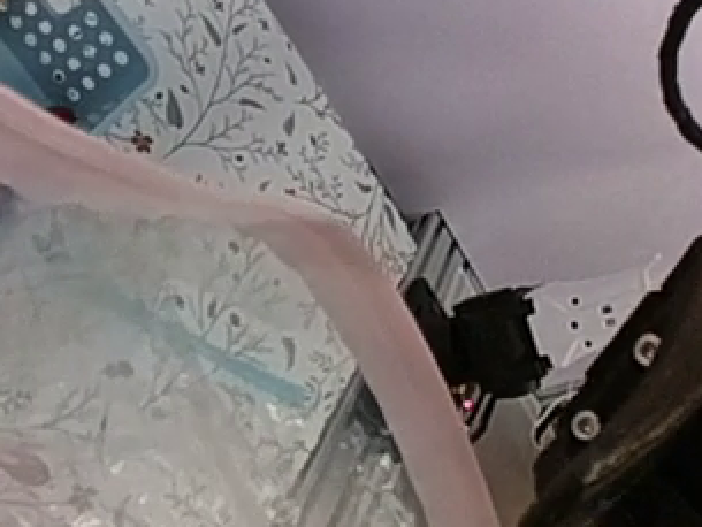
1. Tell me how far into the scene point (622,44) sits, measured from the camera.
About 704 mm
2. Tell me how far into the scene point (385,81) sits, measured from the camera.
About 798 mm
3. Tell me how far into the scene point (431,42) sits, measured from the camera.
About 761 mm
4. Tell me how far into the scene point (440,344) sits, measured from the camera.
About 673 mm
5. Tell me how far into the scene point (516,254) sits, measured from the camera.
About 864 mm
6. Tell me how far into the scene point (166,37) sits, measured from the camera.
About 587 mm
